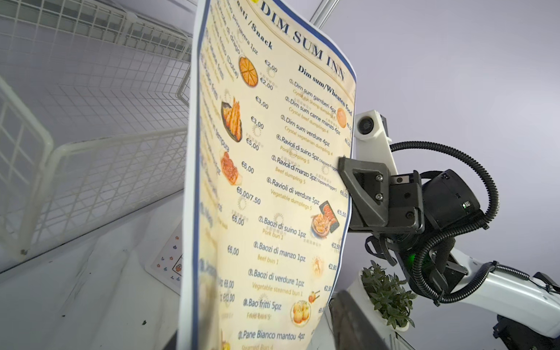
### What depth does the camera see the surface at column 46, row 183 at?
10.8 cm.

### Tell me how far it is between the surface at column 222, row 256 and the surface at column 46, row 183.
9.1 cm.

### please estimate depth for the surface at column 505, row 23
57.3 cm.

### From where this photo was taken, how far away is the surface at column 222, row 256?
15.1 cm.

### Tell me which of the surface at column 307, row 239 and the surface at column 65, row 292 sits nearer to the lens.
The surface at column 307, row 239.

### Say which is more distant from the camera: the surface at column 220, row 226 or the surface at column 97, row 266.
The surface at column 97, row 266.

